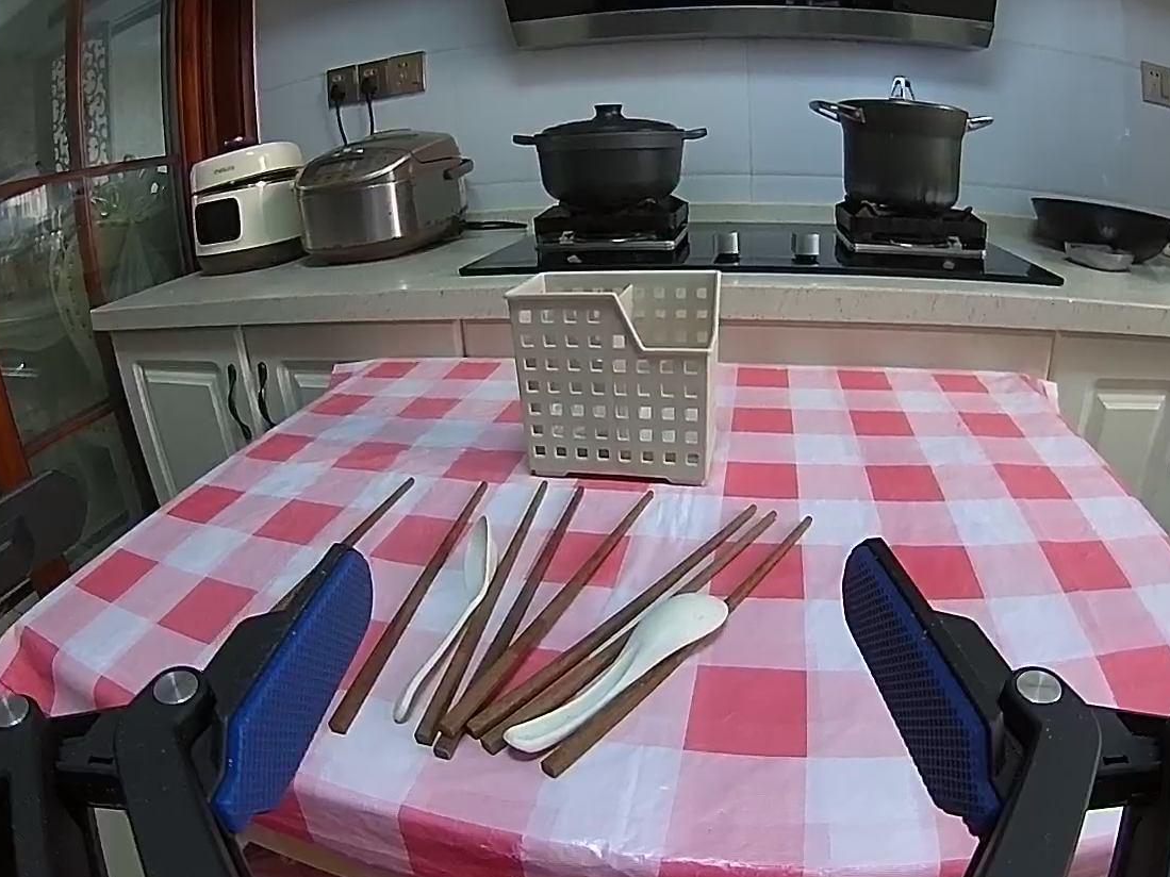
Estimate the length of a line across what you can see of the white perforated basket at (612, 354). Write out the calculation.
True size ≈ 14.4 cm
Edge pixels: (517, 371), (714, 378)
Size in pixels = √((714 - 517)² + (378 - 371)²) = 197 px
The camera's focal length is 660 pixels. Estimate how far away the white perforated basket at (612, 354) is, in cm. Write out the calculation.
Distance = focal length × true size / size in pixels = 660 × 14.4 / 197 = 48.2 cm
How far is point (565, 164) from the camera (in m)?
0.937
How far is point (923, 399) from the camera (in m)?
0.616
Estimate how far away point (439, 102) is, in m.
1.290
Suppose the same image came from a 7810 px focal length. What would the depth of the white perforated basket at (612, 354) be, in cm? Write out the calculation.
Distance = focal length × true size / size in pixels = 7810 × 14.4 / 197 = 570.9 cm
